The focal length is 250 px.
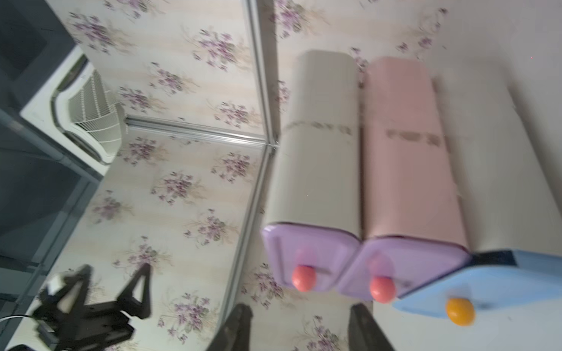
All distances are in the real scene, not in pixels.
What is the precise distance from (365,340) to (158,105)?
3.296 feet

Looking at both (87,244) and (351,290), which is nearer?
(351,290)

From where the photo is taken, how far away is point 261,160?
35.44 inches

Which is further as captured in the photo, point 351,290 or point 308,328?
point 308,328

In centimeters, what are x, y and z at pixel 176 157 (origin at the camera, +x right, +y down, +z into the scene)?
(-38.1, -6.4, 95.8)

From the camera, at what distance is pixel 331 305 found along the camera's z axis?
71.5cm

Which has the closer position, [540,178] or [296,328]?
[540,178]

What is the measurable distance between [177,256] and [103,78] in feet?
1.981

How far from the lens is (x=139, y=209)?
0.875 m

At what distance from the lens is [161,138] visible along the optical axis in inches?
39.26

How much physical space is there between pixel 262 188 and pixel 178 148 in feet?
1.170

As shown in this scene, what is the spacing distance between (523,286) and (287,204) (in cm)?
17.7

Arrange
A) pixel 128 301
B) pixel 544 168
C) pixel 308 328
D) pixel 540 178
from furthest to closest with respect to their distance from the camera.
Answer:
pixel 308 328 → pixel 128 301 → pixel 544 168 → pixel 540 178

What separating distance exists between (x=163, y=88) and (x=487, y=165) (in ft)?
2.920

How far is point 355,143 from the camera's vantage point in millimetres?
217

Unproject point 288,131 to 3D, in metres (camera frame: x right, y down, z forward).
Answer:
(0.008, -0.037, 0.227)

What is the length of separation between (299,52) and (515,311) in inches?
24.35

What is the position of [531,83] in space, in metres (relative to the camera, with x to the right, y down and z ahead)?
(0.238, -0.081, 0.227)

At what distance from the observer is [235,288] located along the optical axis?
725 mm

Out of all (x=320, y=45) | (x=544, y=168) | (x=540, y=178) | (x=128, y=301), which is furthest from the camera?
(x=320, y=45)

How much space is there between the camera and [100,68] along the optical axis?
2.768 feet

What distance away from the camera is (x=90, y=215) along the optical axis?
873 mm

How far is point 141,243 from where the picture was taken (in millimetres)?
822
